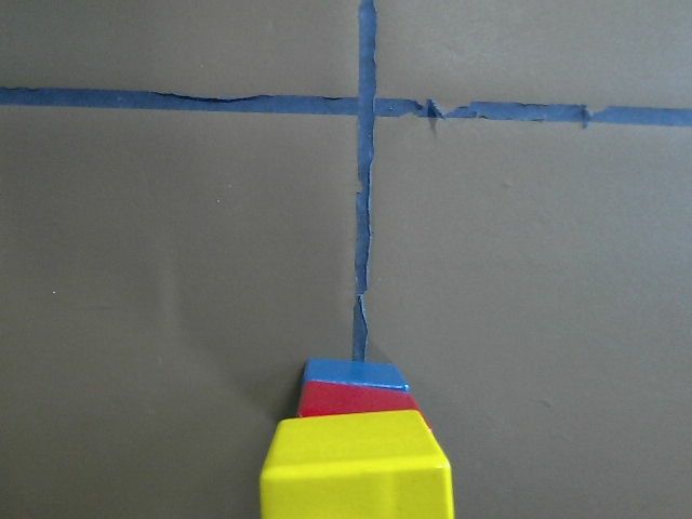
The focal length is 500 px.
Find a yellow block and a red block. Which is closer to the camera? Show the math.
Yellow block: pixel (366, 465), depth ~ 13.9 cm
Red block: pixel (322, 399), depth ~ 21.8 cm
Comparison: 13.9 < 21.8
Answer: yellow block
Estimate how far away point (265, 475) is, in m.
0.14
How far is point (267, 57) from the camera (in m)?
0.28
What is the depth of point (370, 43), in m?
0.28
